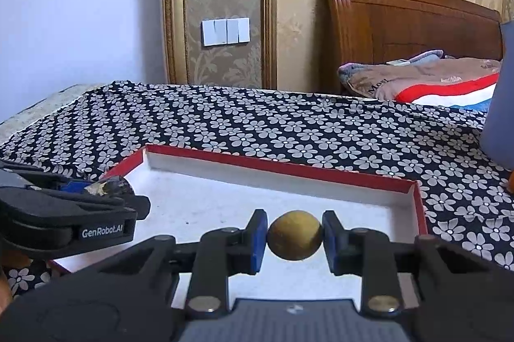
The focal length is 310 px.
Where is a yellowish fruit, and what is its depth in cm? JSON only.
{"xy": [295, 234], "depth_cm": 12.9}
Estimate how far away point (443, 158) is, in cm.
41.2
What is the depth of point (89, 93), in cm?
66.4
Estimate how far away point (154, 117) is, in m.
0.533
